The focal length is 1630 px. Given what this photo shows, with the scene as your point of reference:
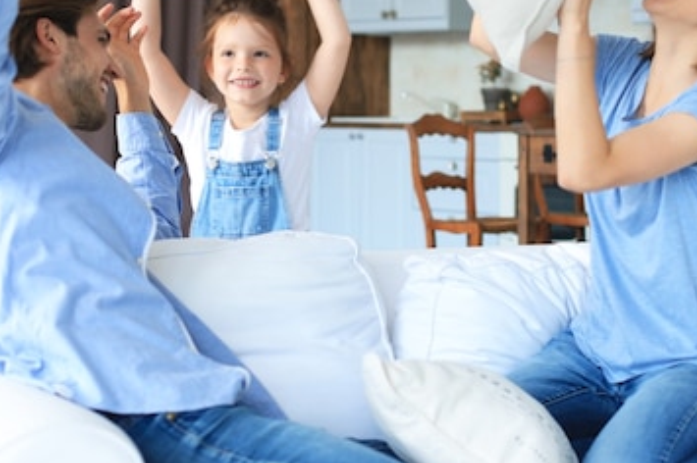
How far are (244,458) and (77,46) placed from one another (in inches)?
25.3

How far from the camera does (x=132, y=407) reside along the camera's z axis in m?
2.12

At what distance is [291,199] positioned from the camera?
3311 millimetres

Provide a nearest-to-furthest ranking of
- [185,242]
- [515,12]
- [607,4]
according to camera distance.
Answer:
[515,12]
[185,242]
[607,4]

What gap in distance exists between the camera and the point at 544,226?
6140 mm

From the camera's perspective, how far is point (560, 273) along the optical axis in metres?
2.98

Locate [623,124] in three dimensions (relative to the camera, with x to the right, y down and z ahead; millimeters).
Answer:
(454, -177, 2686)

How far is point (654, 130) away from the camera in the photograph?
2433 millimetres

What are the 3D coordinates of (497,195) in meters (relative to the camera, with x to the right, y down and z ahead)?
(0.71, -0.17, 7.71)

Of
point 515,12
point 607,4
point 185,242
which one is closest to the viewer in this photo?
point 515,12

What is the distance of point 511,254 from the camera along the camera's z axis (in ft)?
9.99

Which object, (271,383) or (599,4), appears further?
(599,4)

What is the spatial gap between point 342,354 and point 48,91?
0.72 metres

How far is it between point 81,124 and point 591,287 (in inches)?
36.5

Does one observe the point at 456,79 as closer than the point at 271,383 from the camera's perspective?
No

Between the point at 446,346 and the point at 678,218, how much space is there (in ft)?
1.61

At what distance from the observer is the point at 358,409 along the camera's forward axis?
2.71 metres

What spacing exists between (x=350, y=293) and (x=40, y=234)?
805 mm

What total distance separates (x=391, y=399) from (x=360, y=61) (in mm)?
6674

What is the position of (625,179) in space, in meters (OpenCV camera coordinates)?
(0.40, -0.08, 2.38)

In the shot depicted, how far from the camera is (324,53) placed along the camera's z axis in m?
3.27

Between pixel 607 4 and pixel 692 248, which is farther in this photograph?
pixel 607 4

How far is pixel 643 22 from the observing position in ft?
24.8
